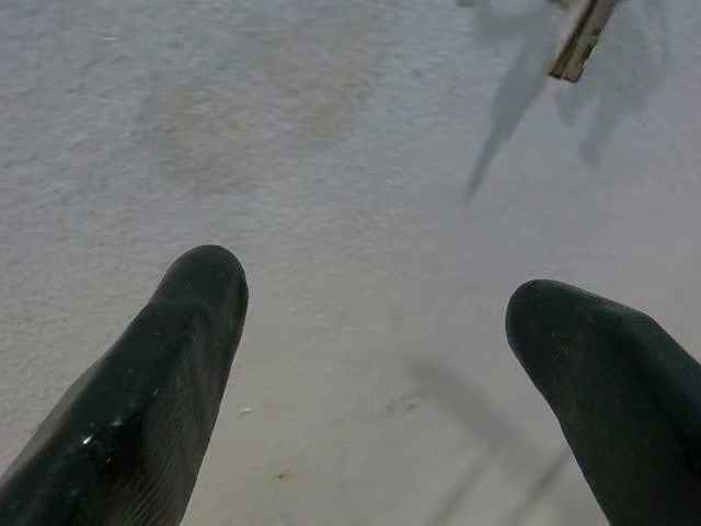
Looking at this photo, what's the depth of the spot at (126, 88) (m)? About 0.112 meters
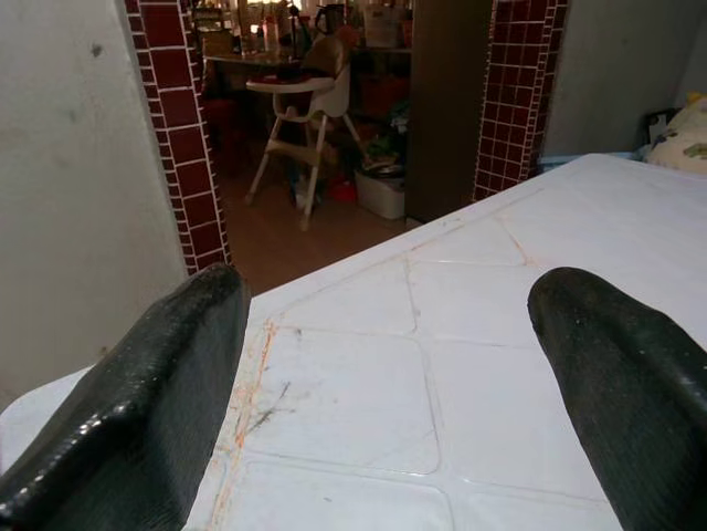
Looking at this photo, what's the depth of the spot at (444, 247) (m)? About 0.443 meters
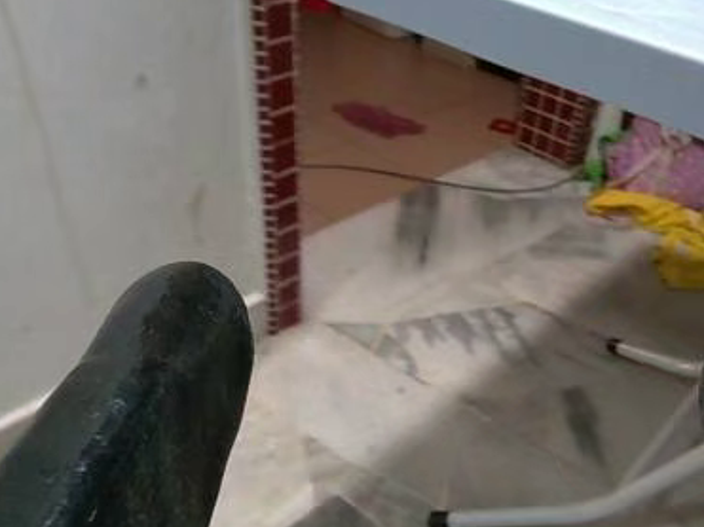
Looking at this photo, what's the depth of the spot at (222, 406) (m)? About 0.094 meters
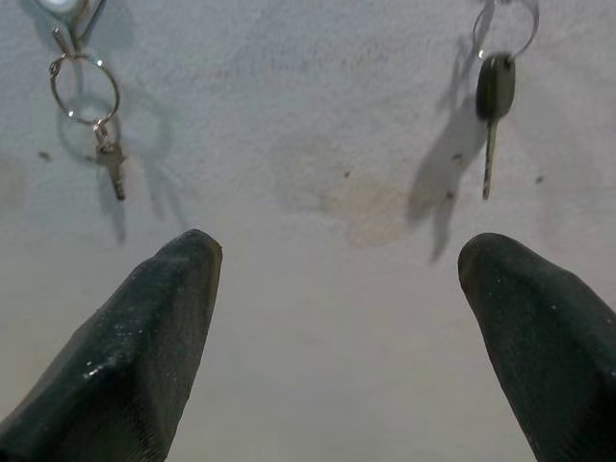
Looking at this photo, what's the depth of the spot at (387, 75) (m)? About 0.197 meters
